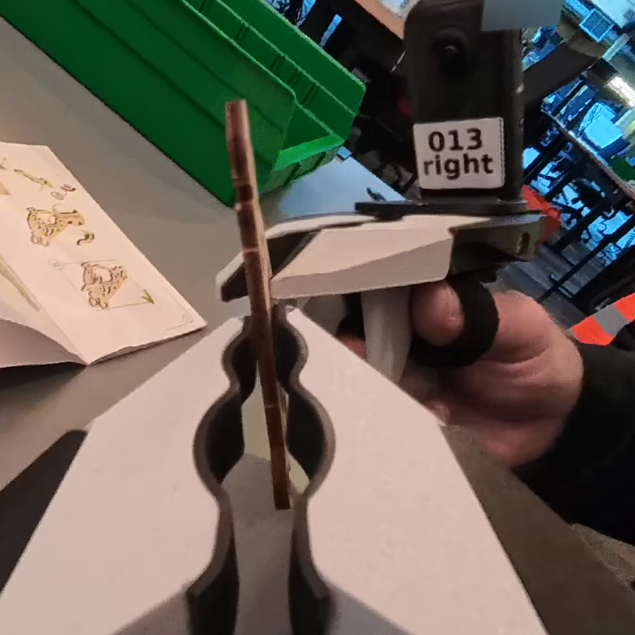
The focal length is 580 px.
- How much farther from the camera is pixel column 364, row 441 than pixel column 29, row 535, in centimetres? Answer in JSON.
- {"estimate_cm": 2.1}
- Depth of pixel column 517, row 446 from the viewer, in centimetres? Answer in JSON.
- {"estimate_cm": 27.3}
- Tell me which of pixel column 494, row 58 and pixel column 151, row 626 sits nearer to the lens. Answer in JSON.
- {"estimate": "pixel column 151, row 626"}
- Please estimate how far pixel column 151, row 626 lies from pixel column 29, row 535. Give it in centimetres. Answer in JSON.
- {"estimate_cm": 2.2}
